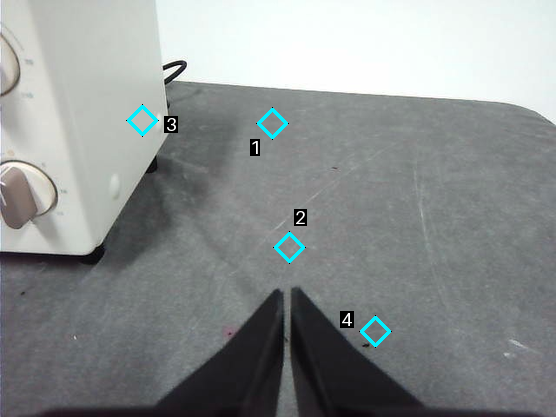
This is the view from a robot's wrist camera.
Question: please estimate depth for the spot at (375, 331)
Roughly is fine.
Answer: Approximately 257mm.

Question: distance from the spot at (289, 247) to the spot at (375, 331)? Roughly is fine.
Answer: Approximately 99mm.

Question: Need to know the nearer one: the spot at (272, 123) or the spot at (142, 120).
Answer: The spot at (142, 120).

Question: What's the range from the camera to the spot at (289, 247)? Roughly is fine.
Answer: Approximately 323mm.

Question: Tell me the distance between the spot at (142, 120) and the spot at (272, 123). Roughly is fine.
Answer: Approximately 237mm.

